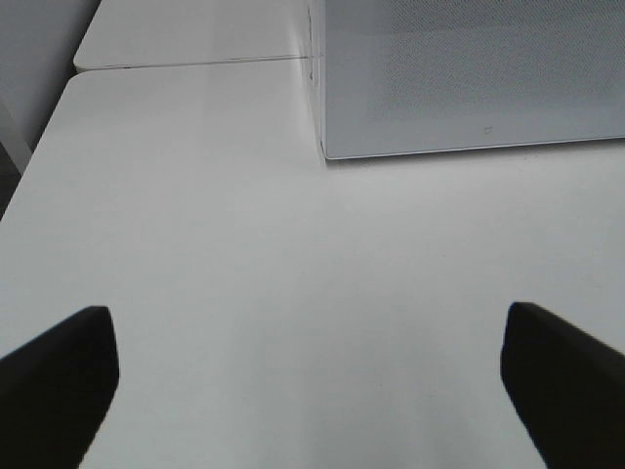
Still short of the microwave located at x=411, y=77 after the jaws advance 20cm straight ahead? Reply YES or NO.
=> YES
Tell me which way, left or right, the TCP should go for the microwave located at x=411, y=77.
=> right
